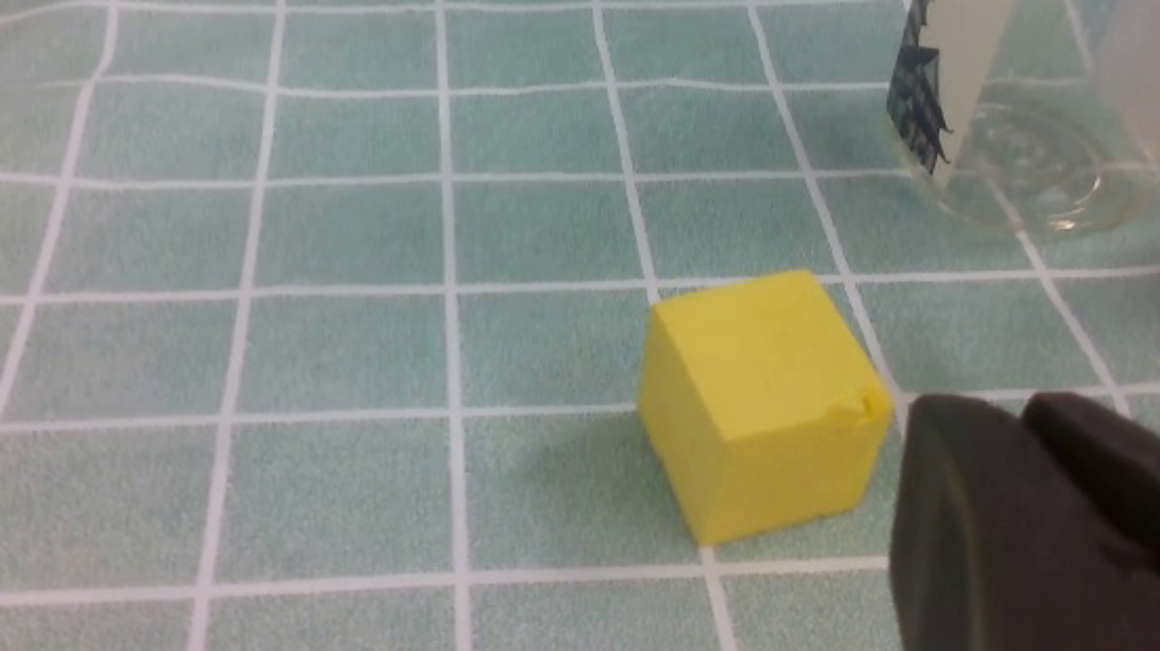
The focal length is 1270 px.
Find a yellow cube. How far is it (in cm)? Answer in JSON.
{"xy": [761, 404], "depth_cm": 22.7}
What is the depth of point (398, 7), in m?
0.387
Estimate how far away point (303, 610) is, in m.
0.235
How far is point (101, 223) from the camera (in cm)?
31.0
